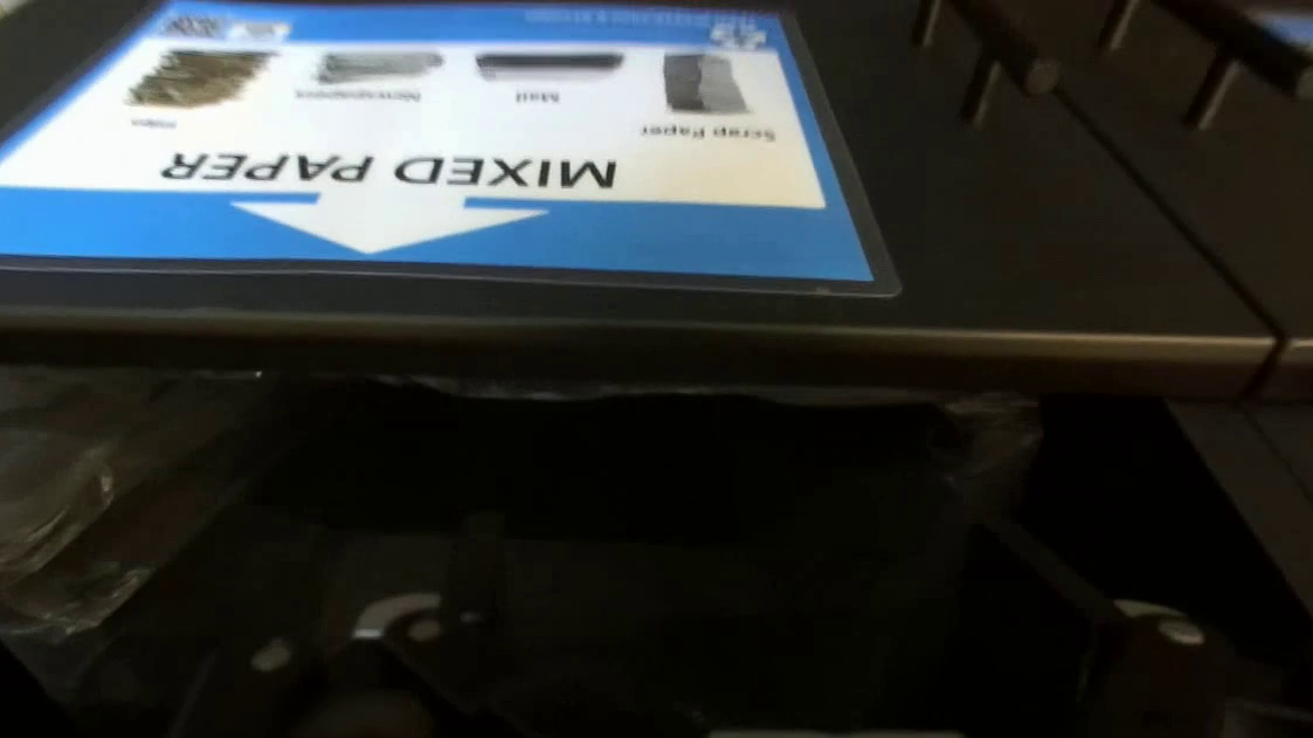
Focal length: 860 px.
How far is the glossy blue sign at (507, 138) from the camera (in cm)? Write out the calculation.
Real size ≈ 28.5 cm
Opposite edges: (26, 123), (839, 149)
Apparent size = √((839 - 26)² + (149 - 123)²) = 813 px
Depth = focal length · real size / apparent size = 860 · 28.5 / 813 = 30.1 cm
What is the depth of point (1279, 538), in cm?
18.9
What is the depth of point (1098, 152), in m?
0.292
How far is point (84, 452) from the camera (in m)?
0.328
